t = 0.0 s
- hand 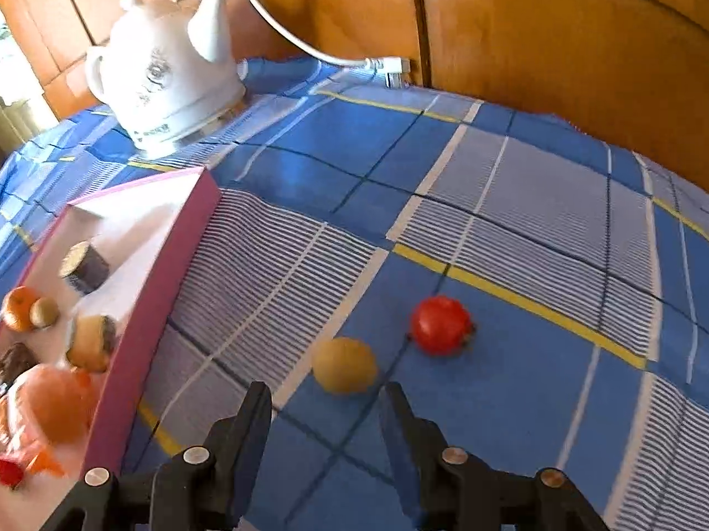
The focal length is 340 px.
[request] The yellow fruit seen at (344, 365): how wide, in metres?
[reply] approx. 0.03 m
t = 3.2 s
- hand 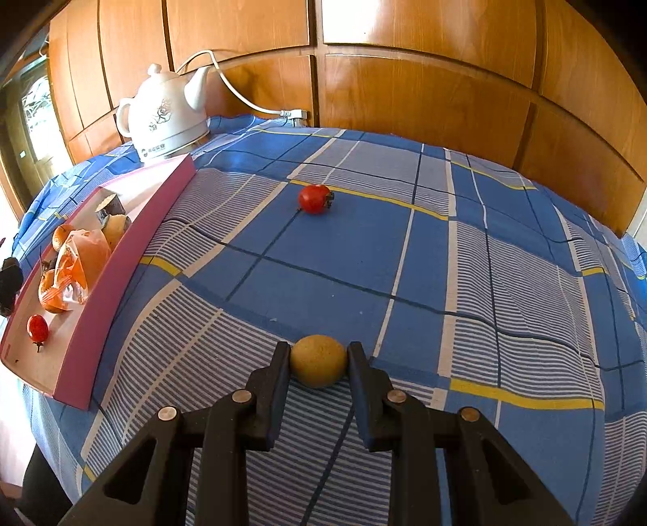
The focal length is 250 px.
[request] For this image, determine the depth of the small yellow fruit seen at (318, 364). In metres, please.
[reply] approx. 0.11 m
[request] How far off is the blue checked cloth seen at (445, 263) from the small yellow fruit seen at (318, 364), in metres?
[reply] approx. 0.13 m
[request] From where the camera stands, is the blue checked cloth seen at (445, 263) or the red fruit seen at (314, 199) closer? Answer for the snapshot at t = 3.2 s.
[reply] the blue checked cloth
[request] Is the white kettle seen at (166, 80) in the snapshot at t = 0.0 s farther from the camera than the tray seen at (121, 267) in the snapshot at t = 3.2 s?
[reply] yes
